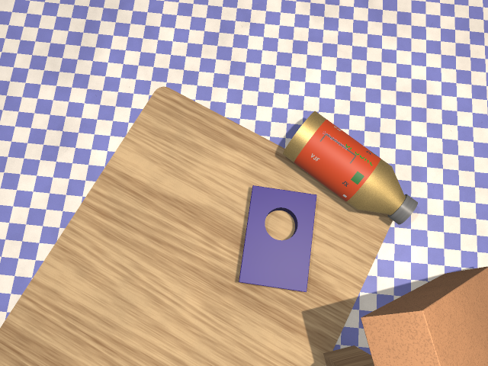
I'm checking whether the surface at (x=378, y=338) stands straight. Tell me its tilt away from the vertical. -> 45°
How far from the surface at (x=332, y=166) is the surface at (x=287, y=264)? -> 109 mm
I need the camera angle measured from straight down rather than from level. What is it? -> 13°
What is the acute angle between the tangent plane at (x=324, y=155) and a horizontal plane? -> 27°
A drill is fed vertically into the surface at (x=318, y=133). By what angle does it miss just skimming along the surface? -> 89°
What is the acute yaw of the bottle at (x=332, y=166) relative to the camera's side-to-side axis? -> 38°
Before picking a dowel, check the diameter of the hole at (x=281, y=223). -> 35 mm
